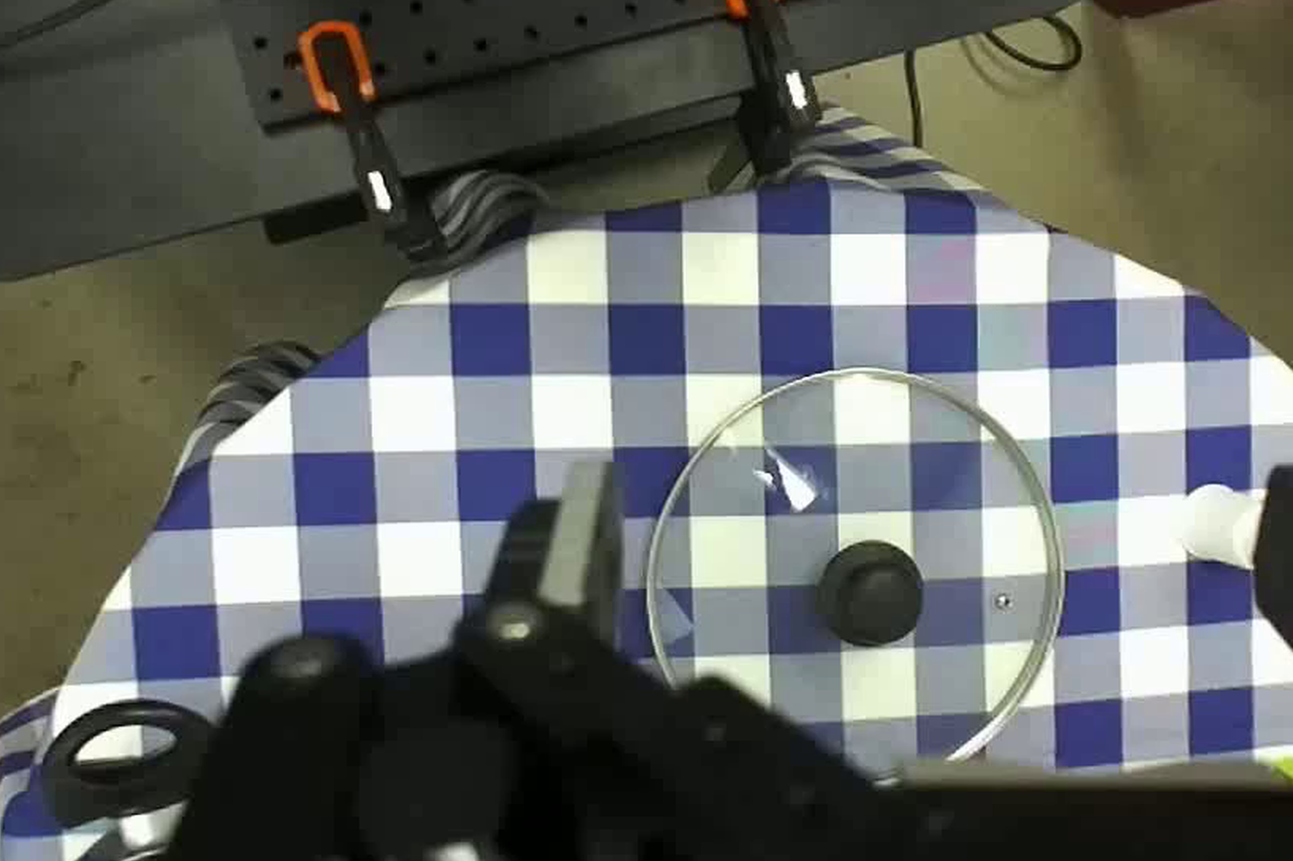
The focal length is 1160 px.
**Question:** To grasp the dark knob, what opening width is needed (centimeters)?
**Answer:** 6 cm

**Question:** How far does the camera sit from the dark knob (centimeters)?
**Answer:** 63 cm

